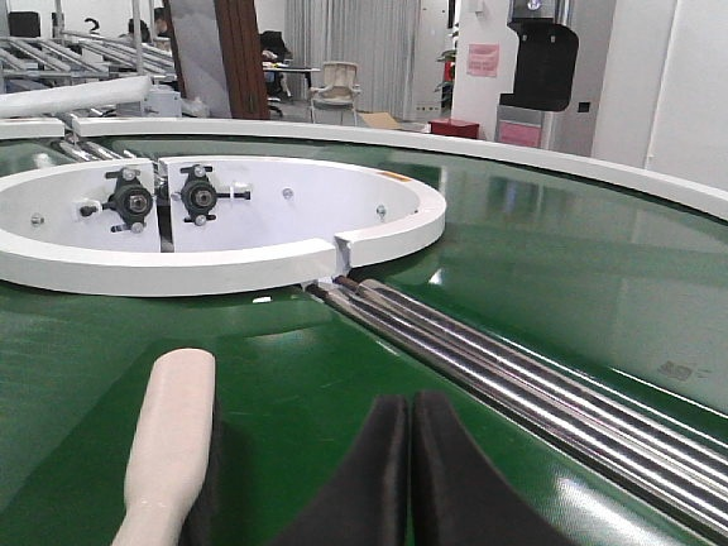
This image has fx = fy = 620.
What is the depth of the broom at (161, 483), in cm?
30.2
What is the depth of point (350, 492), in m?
0.08
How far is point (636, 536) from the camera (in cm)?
35.3
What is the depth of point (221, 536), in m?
0.34
